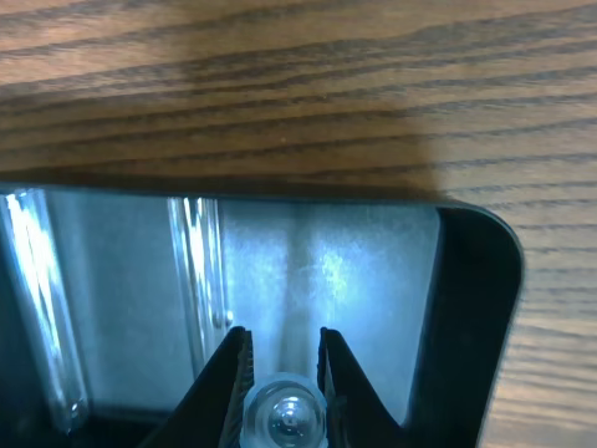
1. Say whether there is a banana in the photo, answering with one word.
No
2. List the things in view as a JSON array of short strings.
["dark-rimmed tray", "clear tubes", "round clear object", "black gripper fingers", "wood-grain surface"]
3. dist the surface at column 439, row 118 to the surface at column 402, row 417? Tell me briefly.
Just about 125 millimetres.
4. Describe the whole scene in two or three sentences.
A dark-rimmed tray with a pale blue-grey inside sits on a brown wood-grain surface. Two clear, tube-like objects lie in the left part of the tray. At the bottom of the view, black gripper fingers are on either side of a round, clear object seen end-on.
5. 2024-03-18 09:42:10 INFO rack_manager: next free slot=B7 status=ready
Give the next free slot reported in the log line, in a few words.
Slot B7
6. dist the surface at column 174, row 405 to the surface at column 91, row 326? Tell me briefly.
Approximately 51 millimetres.
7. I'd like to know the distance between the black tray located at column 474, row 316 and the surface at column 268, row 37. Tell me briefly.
I'd say 112 millimetres.
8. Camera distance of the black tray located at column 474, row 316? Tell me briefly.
131 millimetres from the camera.
